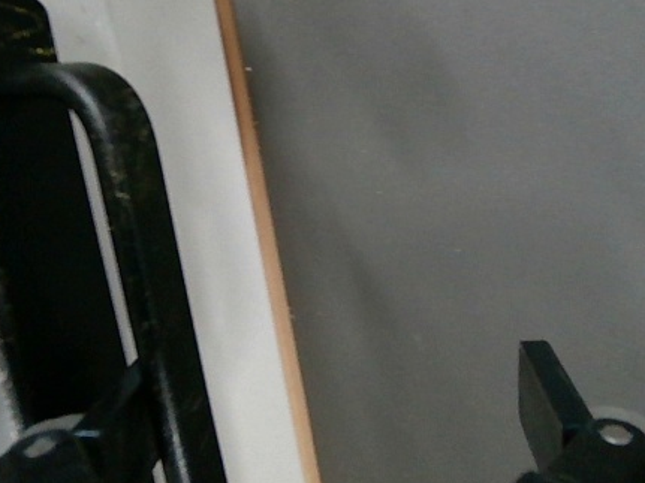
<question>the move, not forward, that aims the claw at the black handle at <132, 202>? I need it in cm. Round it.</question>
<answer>left by 4 cm, up by 6 cm</answer>
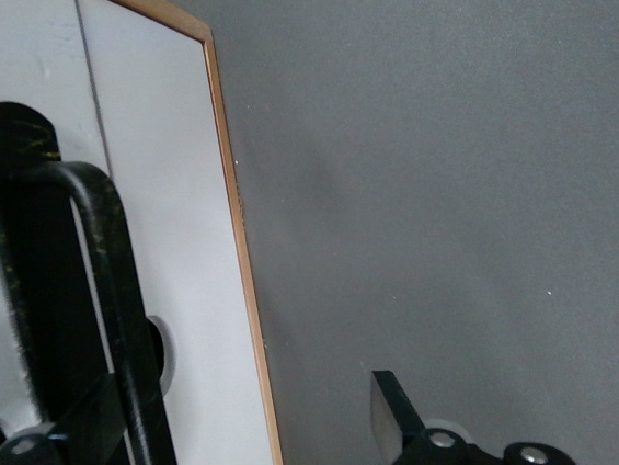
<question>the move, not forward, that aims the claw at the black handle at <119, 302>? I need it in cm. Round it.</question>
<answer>left by 4 cm, up by 5 cm</answer>
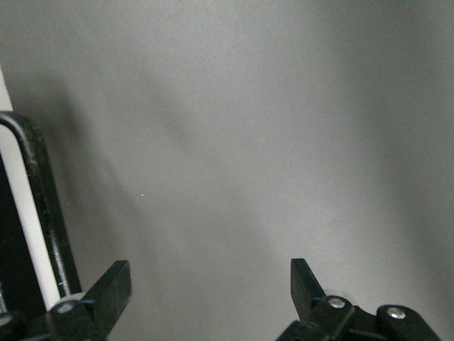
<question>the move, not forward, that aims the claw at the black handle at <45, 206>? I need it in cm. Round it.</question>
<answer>left by 10 cm, up by 4 cm</answer>
